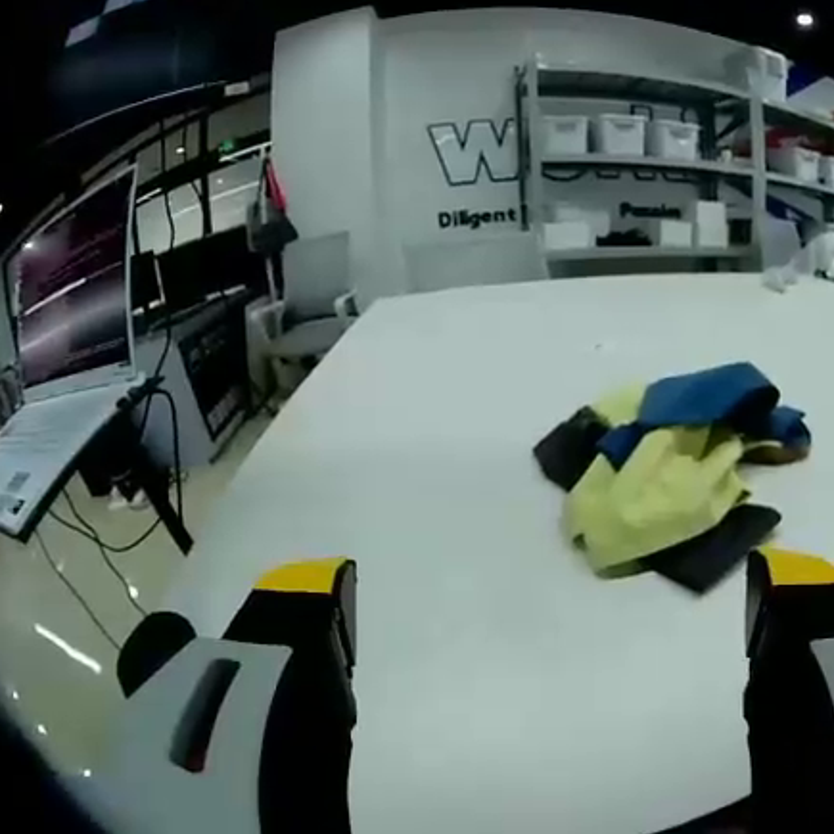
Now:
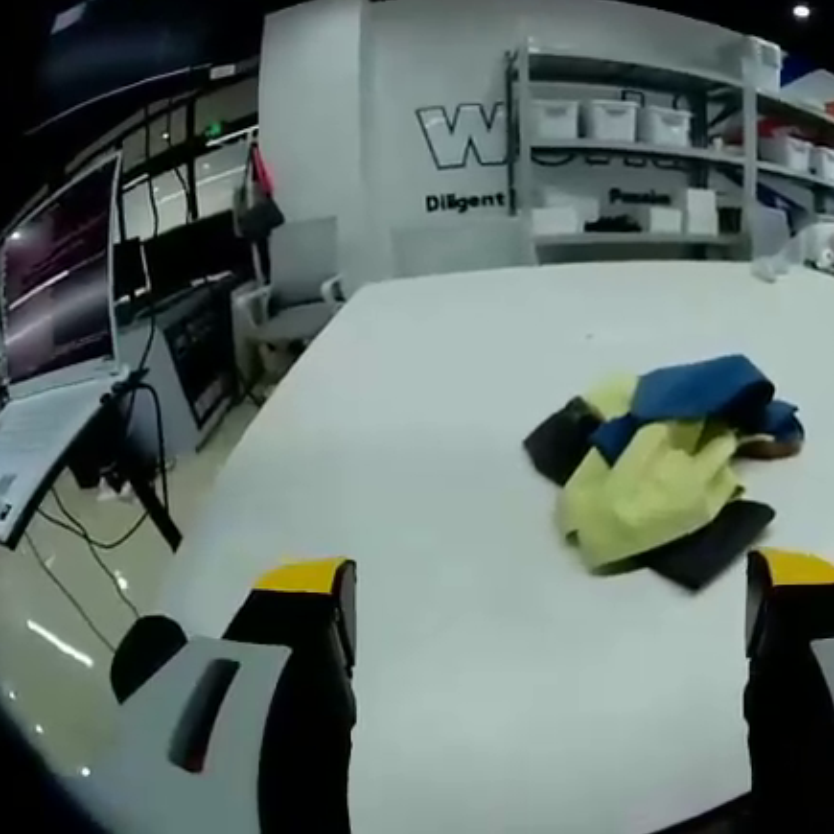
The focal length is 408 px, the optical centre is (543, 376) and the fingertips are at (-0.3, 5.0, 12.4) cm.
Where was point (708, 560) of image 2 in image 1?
[715, 564]
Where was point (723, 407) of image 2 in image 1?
[728, 412]
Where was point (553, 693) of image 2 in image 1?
[555, 691]
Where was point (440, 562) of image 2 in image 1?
[445, 566]
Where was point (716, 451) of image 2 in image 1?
[722, 456]
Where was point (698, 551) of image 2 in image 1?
[705, 555]
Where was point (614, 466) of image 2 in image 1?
[620, 471]
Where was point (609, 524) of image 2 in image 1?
[614, 527]
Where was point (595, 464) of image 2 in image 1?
[601, 470]
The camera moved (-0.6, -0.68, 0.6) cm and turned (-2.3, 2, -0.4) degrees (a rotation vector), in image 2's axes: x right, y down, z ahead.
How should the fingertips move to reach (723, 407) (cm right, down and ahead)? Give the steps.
Match in image 1: (728, 412)
Lens distortion: too large to triangulate
Depth by eye ~ 32.4 cm
Right of the camera ~ 15.4 cm
Down from the camera ~ 2.6 cm
Offset = (right, down, depth) - fingertips = (15.4, 2.6, 32.4) - (-0.3, 5.0, 12.4) = (15.7, -2.4, 20.0) cm
Between the fingers? no
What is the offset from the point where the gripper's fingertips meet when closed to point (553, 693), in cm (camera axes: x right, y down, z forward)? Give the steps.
Match in image 1: (555, 691)
Lens distortion: significant, but it mostly cancels in the depth
Corrected for the turn = (555, 691) rotated by (2.3, -2, 0.4) degrees = (539, 666)
Disparity in y = 666 - 693 = -27 px
Pixels from centre = 666 - 376 = 290 px
Depth = (focal length * move down - pixels from centre * move ahead) / disparity = (408 * (-0.68) - 290 * 0.6) / (-27) = (-277.44 - 174) / (-27) = -451.44 / (-27) = 16.7 cm
Right of the camera ~ 0.5 cm
Down from the camera ~ 16.7 cm
Offset = (right, down, depth) - fingertips = (0.5, 16.7, 16.7) - (-0.3, 5.0, 12.4) = (0.8, 11.7, 4.3) cm
Between the fingers? no
